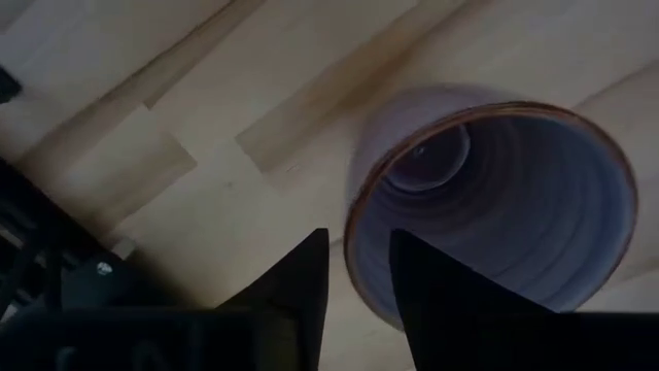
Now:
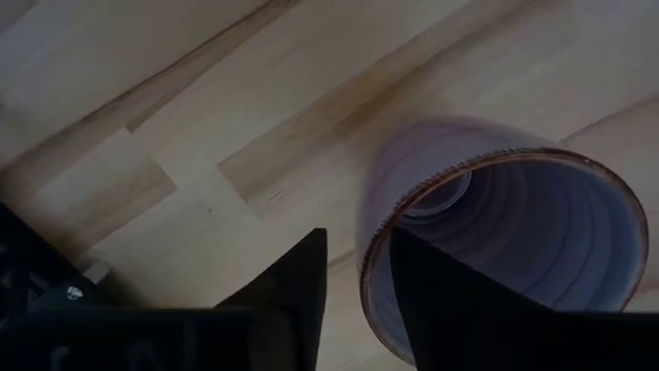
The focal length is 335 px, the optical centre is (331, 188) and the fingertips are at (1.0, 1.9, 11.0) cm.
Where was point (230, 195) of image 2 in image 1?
[248, 168]
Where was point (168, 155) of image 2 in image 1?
[186, 130]
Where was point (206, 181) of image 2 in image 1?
[225, 155]
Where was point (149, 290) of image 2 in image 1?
[175, 266]
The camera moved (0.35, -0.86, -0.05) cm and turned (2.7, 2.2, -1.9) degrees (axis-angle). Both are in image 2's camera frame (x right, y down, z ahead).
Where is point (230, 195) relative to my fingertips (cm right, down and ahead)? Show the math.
Match in image 1: (248, 168)
Lens distortion: small
Without the rotation = (248, 168) rotated by (-2.7, -2.2, 1.9) degrees = (235, 181)
Parallax in y = 181 - 195 = -14 px
Pixels from centre = 181 - 188 = -7 px
Depth = (focal length × move down - pixels from centre × move ahead) / parallax = (335 × (-0.86) - (-7) × (-0.05)) / (-14) = (-288.1 - 0.35) / (-14) = -288.45 / (-14) = 20.6 cm
Right of the camera = (x - centre x) × depth / focal length = (230 - 331) × 20.6 / 335 = -6.2 cm
Down from the camera = (y - centre y) × depth / focal length = (195 - 188) × 20.6 / 335 = 0.4 cm
Offset = (right, down, depth) - fingertips = (-6.2, 0.4, 20.6) - (1.0, 1.9, 11.0) = (-7.2, -1.5, 9.6) cm
Between the fingers? no
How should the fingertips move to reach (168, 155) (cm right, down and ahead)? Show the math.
Match in image 1: (186, 130)
Lens distortion: small
Without the rotation = (186, 130) rotated by (-2.7, -2.2, 1.9) degrees = (173, 140)
Parallax in y = 140 - 155 = -15 px
Pixels from centre = 140 - 188 = -48 px
Depth = (focal length × move down - pixels from centre × move ahead) / parallax = (335 × (-0.86) - (-48) × (-0.05)) / (-15) = (-288.1 - 2.4) / (-15) = -290.5 / (-15) = 19.4 cm
Right of the camera = (x - centre x) × depth / focal length = (168 - 331) × 19.4 / 335 = -9.4 cm
Down from the camera = (y - centre y) × depth / focal length = (155 - 188) × 19.4 / 335 = -1.9 cm
Offset = (right, down, depth) - fingertips = (-9.4, -1.9, 19.4) - (1.0, 1.9, 11.0) = (-10.4, -3.8, 8.4) cm
Between the fingers? no
